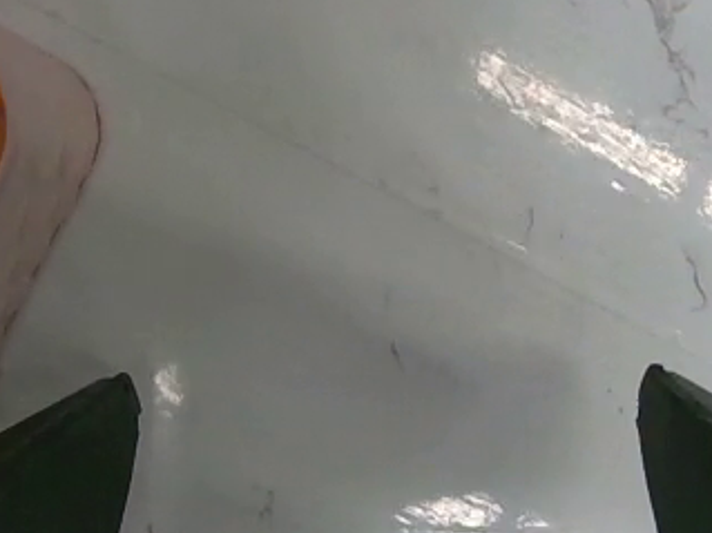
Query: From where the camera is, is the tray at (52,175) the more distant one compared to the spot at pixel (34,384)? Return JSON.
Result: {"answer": false}
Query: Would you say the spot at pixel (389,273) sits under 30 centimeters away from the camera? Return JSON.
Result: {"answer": true}
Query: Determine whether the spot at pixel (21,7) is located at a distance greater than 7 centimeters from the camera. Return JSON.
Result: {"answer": true}
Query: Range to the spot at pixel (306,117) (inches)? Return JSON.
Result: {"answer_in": 6.3}
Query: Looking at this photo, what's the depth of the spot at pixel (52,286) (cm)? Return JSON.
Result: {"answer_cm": 16.0}
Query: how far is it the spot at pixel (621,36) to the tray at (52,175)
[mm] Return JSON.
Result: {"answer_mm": 104}
